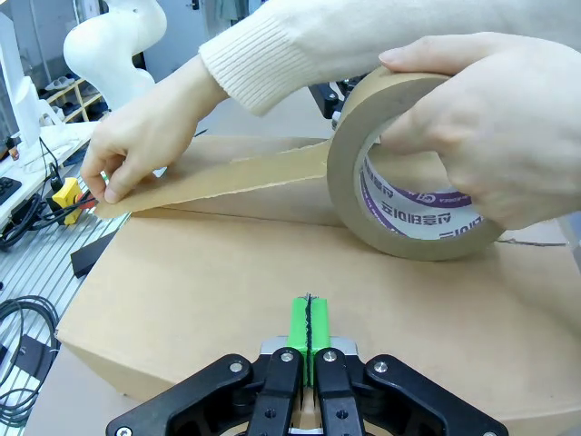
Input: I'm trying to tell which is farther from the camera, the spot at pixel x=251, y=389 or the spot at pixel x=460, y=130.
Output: the spot at pixel x=460, y=130
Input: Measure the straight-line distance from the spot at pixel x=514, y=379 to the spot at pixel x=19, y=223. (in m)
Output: 0.917 m
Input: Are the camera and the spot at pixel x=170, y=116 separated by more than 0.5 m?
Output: no
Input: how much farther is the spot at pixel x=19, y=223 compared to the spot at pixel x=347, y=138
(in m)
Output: 0.444 m
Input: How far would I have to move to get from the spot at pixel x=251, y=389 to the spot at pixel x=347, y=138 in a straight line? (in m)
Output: 0.123 m
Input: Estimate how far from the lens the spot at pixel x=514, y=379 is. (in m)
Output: 0.126 m
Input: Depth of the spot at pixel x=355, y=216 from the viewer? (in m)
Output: 0.187 m
